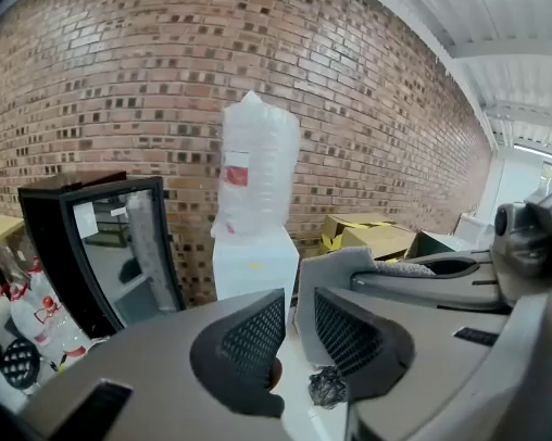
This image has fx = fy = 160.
Relative to the camera, is the point at (454, 217) farther off than the point at (199, 192)?
=> Yes.
Which is the far one, the point at (371, 309) or the point at (431, 109)?
=> I'd go with the point at (431, 109).
Which lies at a shorter distance from the camera: the point at (394, 97) or the point at (277, 185)?
=> The point at (277, 185), it seems.
From this vantage point, how far off is the point at (359, 152)?
=> It's roughly 0.820 meters from the lens.
Find the real distance, not the image one, between the point at (431, 109) and the point at (454, 217).
=> Looks like 1.990 meters.
